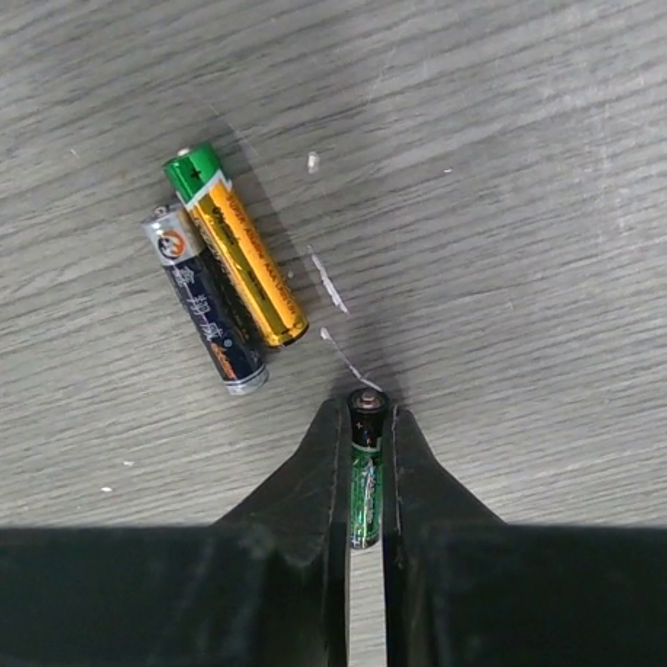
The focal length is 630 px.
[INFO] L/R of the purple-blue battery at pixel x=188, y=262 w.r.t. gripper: Left.
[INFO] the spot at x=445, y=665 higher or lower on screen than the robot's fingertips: Lower.
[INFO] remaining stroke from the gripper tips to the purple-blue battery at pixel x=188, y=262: 1.1 centimeters.
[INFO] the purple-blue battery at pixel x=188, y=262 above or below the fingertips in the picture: Above.
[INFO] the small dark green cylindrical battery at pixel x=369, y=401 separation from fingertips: 1.1 centimeters.
